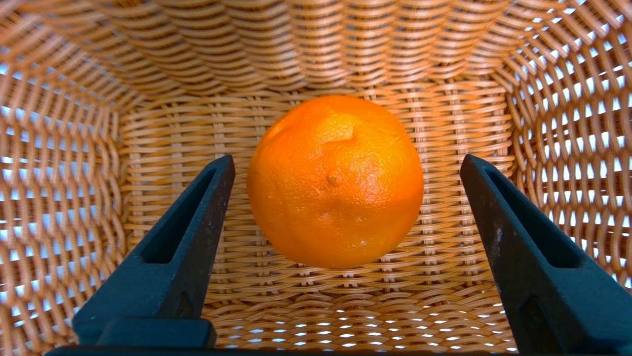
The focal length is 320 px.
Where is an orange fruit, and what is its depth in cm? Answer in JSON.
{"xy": [336, 182], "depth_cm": 12.3}
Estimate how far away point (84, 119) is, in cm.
16.8
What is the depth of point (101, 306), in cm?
6.4
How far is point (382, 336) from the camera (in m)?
0.154
